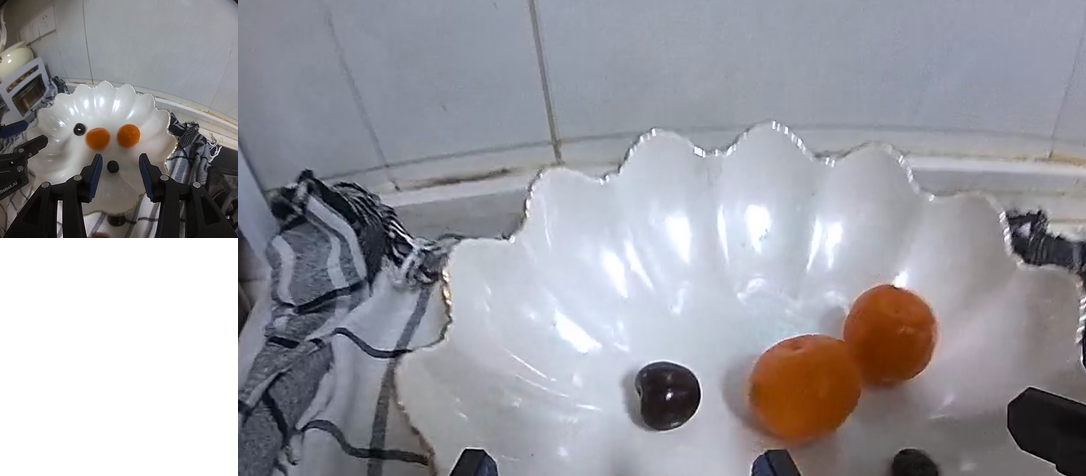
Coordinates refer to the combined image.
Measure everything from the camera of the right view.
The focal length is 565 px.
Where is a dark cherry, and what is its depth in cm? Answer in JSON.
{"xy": [670, 394], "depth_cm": 22.8}
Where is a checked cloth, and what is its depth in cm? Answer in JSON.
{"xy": [336, 390], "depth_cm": 25.8}
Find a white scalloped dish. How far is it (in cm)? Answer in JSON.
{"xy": [705, 235], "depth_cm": 29.1}
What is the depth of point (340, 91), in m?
0.274
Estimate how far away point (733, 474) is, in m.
0.224
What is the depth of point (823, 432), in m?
0.224
